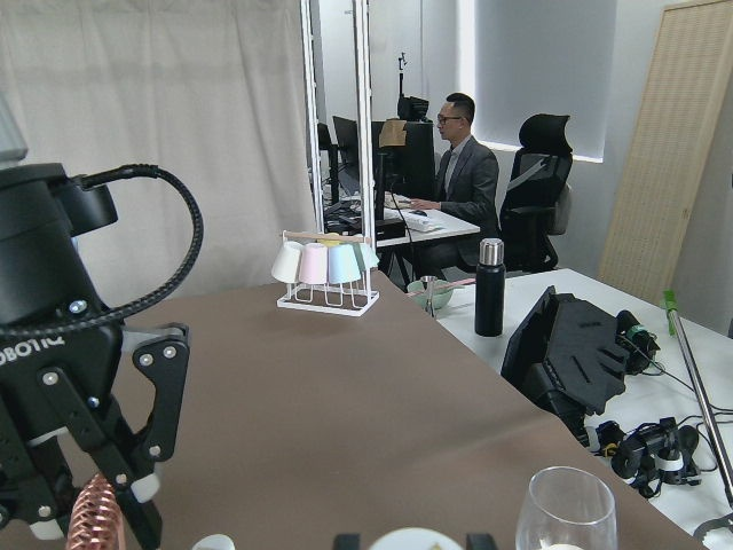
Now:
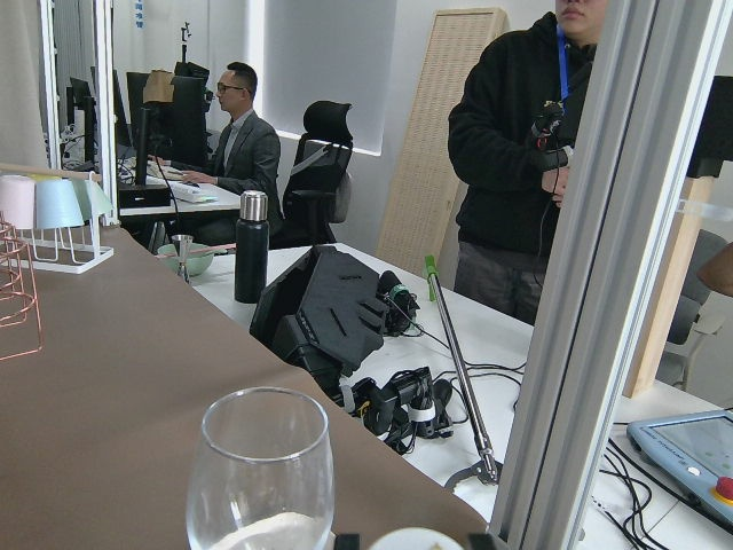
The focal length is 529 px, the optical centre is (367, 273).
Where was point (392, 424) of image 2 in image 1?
[639, 469]
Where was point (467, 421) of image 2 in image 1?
[716, 470]
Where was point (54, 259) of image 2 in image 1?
[340, 304]
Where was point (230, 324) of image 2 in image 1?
[485, 369]
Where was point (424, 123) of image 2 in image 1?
[653, 127]
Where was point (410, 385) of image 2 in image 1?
[657, 437]
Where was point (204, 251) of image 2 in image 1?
[445, 287]
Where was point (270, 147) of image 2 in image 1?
[489, 169]
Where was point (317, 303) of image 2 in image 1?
[561, 351]
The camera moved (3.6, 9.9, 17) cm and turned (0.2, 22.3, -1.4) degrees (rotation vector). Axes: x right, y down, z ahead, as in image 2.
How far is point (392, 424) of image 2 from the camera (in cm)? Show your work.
In image 1: (639, 469)
Lens distortion: small
Corrected for the turn = (639, 469) rotated by (-0.2, -22.3, 1.4) degrees = (408, 454)
Parallax in y = 454 - 424 = 30 px
Pixels from centre = 454 - 273 = 181 px
Depth = (focal length × move down - pixels from centre × move ahead) / parallax = (529 × 9.9 - 181 × 17) / 30 = (5237.1 - 3077) / 30 = 2160.1 / 30 = 72.0 cm
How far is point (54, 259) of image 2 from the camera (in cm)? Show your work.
In image 1: (340, 304)
Lens distortion: small
Corrected for the turn = (340, 304) rotated by (-0.2, -22.3, 1.4) degrees = (117, 306)
Parallax in x = 117 - 54 = 63 px
Pixels from centre = 117 - 367 = -250 px
Depth = (focal length × move right - pixels from centre × move ahead) / parallax = (529 × 3.6 - (-250) × 17) / 63 = (1904.4 - (-4250)) / 63 = 6154.4 / 63 = 97.7 cm
